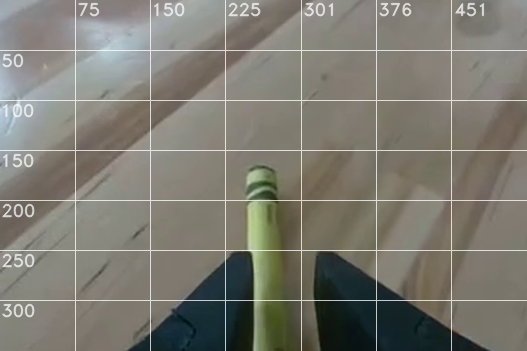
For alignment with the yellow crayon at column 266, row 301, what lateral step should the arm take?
left 0.5 centimetres
